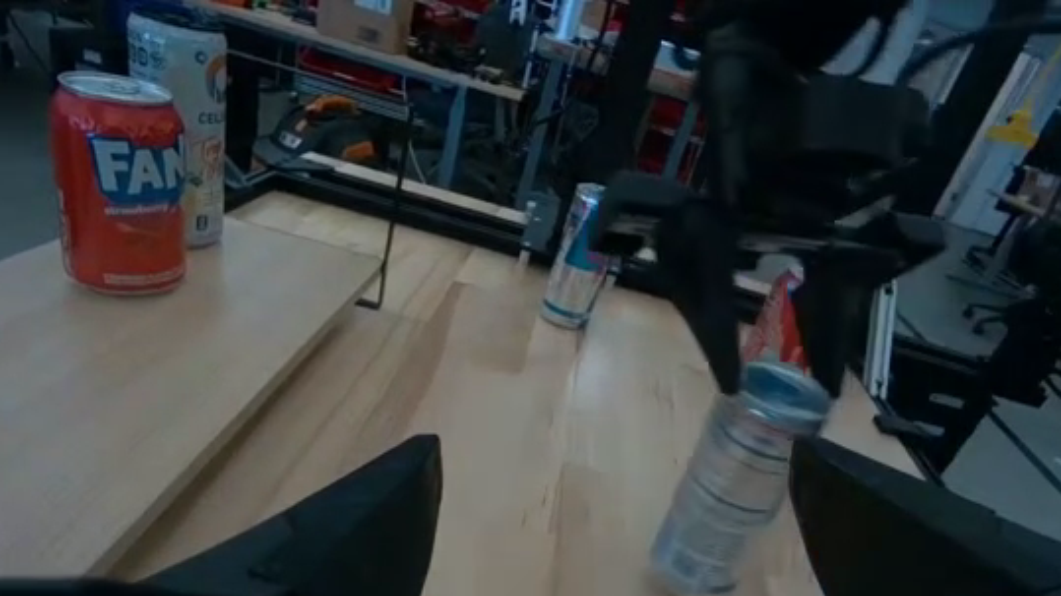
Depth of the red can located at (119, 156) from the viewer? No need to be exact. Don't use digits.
three hundred fifty-four millimetres

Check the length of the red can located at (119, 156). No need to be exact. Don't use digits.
one hundred twenty-seven millimetres

